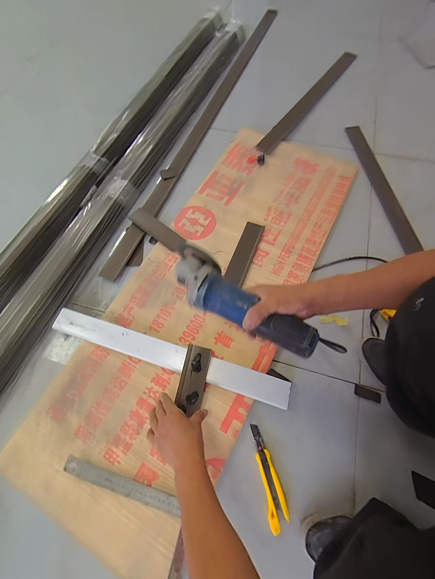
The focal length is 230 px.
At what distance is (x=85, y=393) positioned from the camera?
0.556m

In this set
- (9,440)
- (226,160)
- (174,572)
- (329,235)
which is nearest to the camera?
(174,572)

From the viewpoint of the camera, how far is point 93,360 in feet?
1.915

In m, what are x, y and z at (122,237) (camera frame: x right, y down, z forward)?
(-0.298, -0.164, 0.739)

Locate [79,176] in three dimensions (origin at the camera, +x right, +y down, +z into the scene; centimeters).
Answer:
(-47.3, -38.8, 81.1)

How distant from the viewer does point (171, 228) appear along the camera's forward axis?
0.753 meters

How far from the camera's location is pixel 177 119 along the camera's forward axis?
127.3 cm

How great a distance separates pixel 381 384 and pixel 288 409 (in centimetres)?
22.9

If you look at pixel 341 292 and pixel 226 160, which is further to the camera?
pixel 226 160

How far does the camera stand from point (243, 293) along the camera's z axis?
1.308 feet

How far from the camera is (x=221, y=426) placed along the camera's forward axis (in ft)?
1.683

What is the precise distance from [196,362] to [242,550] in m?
0.326

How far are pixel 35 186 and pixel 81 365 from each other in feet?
2.966

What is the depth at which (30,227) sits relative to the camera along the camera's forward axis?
728 mm

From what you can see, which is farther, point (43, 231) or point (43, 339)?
point (43, 231)

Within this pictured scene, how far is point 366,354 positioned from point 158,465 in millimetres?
537

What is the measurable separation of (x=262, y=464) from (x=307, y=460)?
0.102 m

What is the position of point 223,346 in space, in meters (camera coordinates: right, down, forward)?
(0.016, 0.144, 0.588)

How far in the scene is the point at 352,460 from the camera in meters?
0.496

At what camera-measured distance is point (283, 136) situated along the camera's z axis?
0.934m

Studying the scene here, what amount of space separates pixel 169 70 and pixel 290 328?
1309 millimetres

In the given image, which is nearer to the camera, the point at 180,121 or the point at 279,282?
the point at 279,282

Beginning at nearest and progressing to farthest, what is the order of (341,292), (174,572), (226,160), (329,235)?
(341,292) → (174,572) → (329,235) → (226,160)
